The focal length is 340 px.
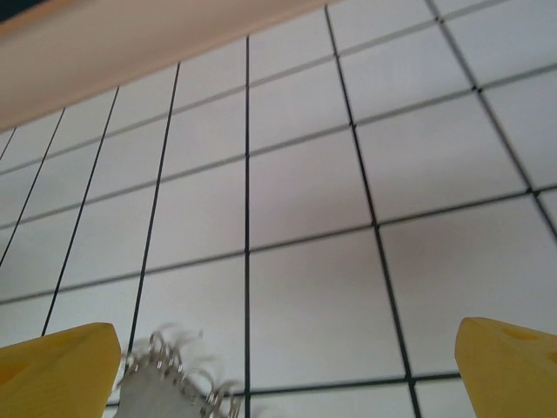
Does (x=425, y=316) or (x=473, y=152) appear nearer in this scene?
(x=425, y=316)

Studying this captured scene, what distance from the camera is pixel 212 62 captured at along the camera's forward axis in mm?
428

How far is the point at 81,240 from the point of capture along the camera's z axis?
34.7 centimetres

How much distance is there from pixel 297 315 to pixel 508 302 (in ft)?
0.411

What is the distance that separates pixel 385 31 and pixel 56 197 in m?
0.409

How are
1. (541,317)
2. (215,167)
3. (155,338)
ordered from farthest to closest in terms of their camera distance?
1. (215,167)
2. (155,338)
3. (541,317)

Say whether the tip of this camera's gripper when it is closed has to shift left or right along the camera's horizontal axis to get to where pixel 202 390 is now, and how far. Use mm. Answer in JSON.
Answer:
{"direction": "left", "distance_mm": 53}

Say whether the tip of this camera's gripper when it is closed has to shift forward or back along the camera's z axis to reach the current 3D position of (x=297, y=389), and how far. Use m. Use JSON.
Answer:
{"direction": "forward", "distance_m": 0.116}

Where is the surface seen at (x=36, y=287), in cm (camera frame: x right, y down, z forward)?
(-24.0, 7.4, 33.7)

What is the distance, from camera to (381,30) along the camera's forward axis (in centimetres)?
34.6

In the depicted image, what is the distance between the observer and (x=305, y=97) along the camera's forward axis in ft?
1.102

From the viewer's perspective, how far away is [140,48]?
18.56 inches

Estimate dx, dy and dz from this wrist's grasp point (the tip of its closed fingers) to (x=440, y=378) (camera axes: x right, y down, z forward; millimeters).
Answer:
(87, 56, 93)

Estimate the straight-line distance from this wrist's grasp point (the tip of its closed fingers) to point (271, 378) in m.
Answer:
0.143

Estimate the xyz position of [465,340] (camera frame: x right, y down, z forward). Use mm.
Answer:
(48, 33, 88)

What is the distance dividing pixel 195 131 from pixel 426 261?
266 mm

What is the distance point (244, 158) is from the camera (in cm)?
32.3

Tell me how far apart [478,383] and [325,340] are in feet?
0.462

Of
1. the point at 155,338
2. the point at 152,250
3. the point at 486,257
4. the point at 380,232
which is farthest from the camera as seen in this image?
the point at 152,250

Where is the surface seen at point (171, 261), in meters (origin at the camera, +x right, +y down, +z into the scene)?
(-0.091, 0.042, 0.293)

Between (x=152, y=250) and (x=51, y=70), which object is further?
(x=51, y=70)

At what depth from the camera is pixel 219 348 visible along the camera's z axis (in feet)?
0.785

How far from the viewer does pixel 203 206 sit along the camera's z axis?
1.021 ft

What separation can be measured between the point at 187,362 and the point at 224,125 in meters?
0.228

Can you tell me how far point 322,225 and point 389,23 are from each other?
23.4 centimetres

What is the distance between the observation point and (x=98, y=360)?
0.085 m

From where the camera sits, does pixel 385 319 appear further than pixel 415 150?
No
